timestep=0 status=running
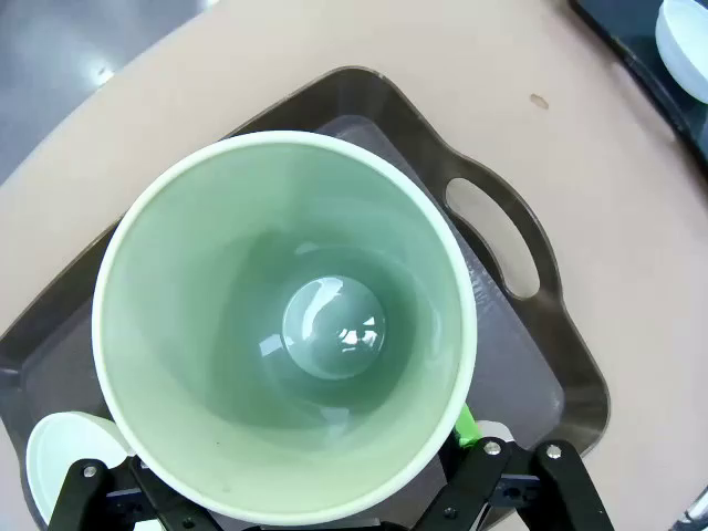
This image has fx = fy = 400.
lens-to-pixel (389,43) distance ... 27.1 cm
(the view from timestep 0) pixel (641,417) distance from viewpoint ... 22.3 cm
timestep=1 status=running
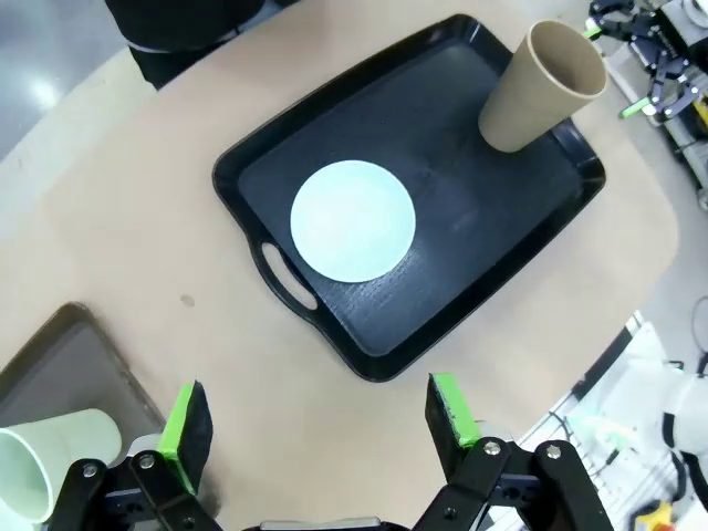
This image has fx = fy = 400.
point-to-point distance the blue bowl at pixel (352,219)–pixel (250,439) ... 25.3 cm
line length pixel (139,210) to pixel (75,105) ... 145.0 cm
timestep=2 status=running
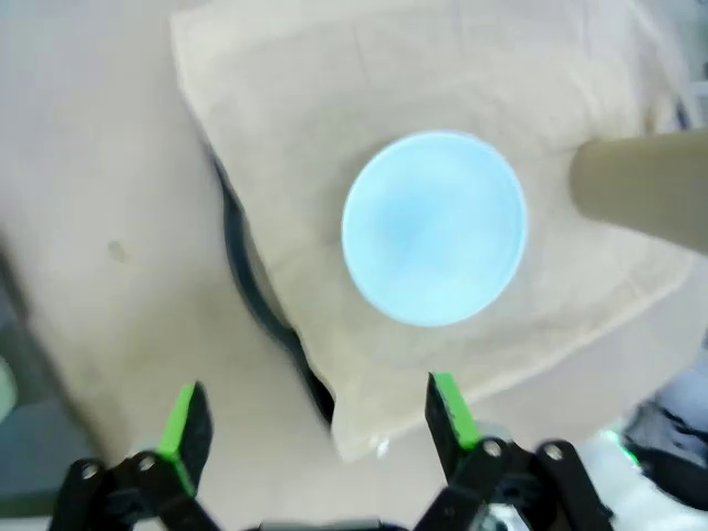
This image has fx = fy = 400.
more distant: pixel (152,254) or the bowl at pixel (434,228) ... Pixel (152,254)
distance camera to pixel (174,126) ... 24.3 cm
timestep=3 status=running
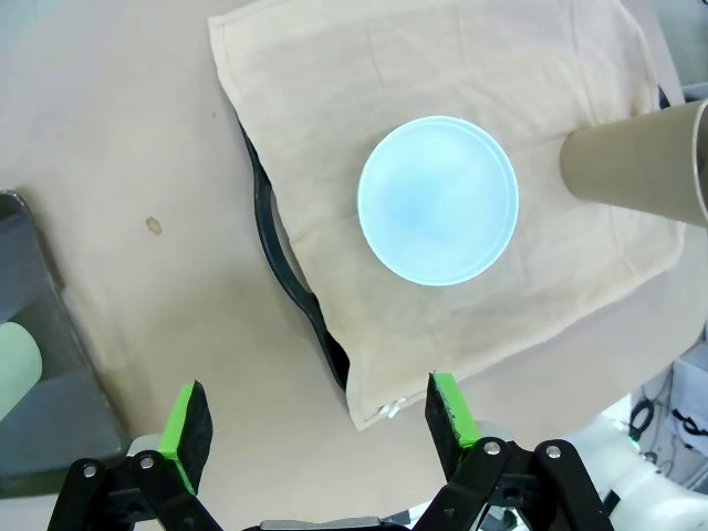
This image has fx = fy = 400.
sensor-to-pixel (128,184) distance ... 28.5 cm
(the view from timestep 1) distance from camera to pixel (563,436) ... 54.7 cm
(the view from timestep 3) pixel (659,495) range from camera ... 35.2 cm
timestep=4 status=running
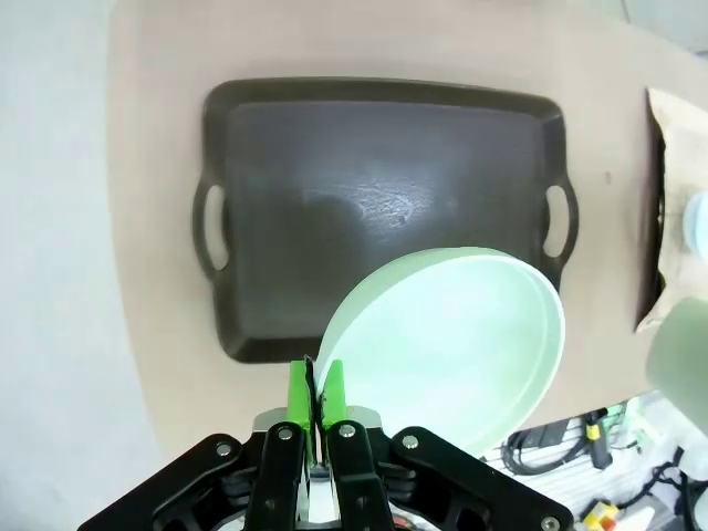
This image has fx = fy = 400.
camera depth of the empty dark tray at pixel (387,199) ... 41.4 cm
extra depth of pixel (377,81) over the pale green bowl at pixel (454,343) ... 19.6 cm
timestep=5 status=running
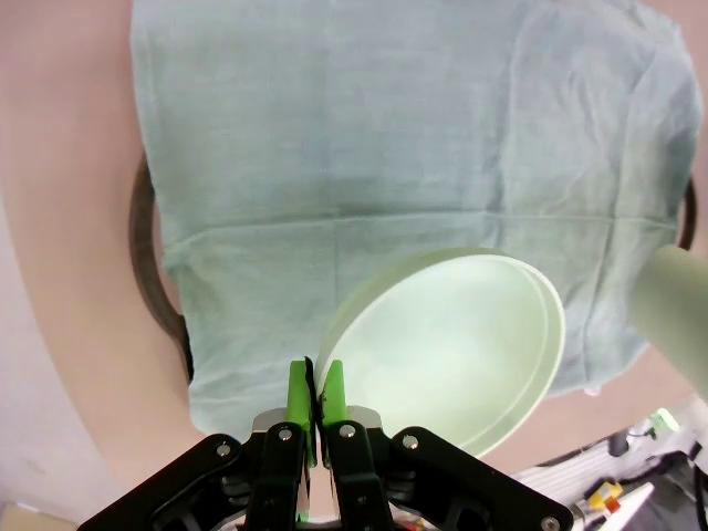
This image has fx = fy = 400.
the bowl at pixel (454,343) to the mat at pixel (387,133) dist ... 11.9 cm
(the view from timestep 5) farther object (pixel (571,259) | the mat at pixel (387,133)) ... Pixel (571,259)
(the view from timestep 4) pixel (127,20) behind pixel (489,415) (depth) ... 13.8 cm
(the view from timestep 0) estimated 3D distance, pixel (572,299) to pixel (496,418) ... 9.4 cm
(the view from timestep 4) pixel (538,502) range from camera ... 7.8 cm
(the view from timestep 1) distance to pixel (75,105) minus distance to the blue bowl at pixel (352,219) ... 97.1 cm
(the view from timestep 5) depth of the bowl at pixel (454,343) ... 18.7 cm
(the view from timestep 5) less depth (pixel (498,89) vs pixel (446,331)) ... Pixel (446,331)
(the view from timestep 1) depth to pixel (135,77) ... 135.8 cm
